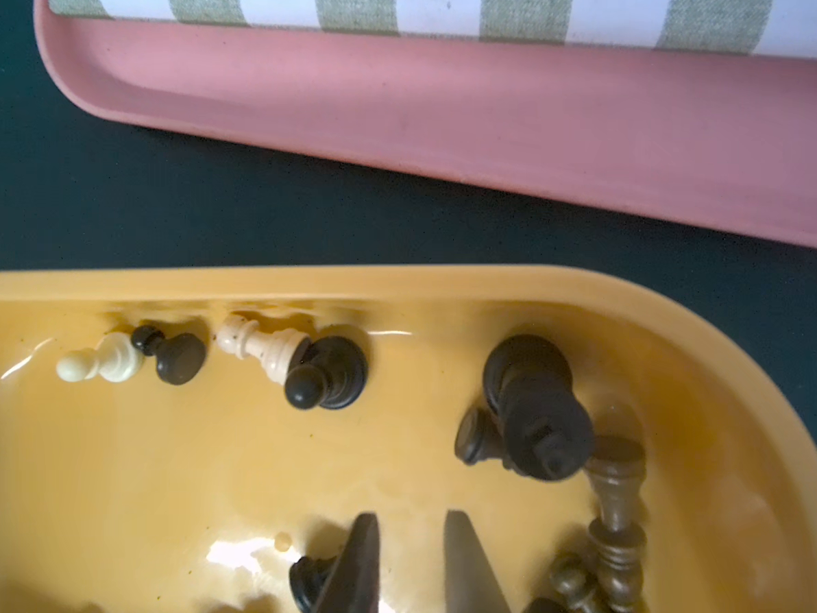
**Please state the horizontal and vertical adjustment that aligns the gripper's axis with the black pawn at pixel (x=179, y=353).
A) 7.0 cm left, then 0.4 cm up
B) 7.0 cm right, then 0.4 cm up**
A)

**How far in the gripper's pointing direction does the black pawn at pixel (x=179, y=353) lie beyond the fingertips?
A) 26.3 cm
B) 5.8 cm
C) 12.3 cm
D) 56.0 cm**
B)

